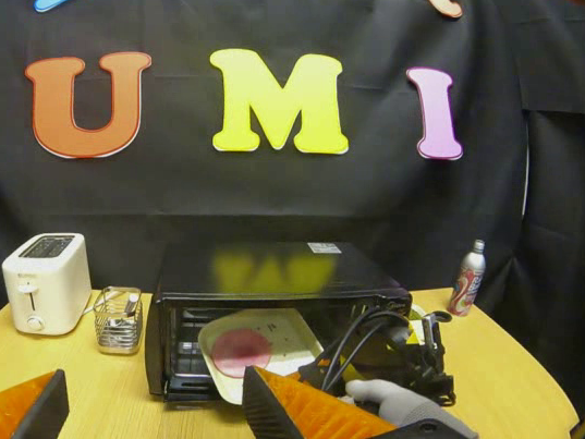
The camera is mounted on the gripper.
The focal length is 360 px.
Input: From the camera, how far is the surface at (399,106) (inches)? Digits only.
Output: 33.0
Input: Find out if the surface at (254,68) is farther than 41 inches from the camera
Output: no
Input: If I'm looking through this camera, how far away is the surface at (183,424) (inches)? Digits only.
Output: 13.4
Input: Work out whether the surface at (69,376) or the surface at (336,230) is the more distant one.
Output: surface at (336,230)
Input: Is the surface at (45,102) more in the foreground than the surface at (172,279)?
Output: no
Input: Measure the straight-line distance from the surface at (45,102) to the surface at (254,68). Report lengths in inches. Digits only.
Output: 19.4
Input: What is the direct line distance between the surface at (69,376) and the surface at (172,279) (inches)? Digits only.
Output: 9.3
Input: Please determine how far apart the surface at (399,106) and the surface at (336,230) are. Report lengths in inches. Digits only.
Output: 15.7
